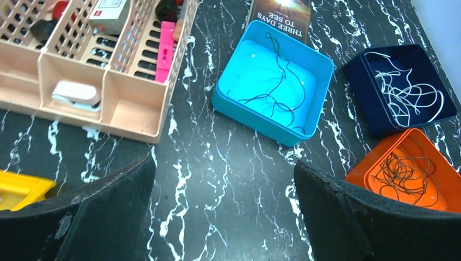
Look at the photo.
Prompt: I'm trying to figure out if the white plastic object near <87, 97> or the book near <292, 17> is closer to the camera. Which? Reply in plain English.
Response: Closer: the white plastic object

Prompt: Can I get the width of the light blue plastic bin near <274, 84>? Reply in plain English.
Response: Around 19.6 cm across.

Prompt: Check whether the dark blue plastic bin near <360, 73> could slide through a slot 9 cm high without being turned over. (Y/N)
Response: Y

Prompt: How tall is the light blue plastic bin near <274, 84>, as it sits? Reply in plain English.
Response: Its top is 5.8 cm up.

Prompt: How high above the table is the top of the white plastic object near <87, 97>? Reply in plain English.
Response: Its top is 6.9 cm up.

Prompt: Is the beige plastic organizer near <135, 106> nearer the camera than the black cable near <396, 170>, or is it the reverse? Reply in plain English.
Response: Should be the beige plastic organizer.

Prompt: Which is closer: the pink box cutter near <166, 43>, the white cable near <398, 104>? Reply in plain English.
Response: It's the pink box cutter.

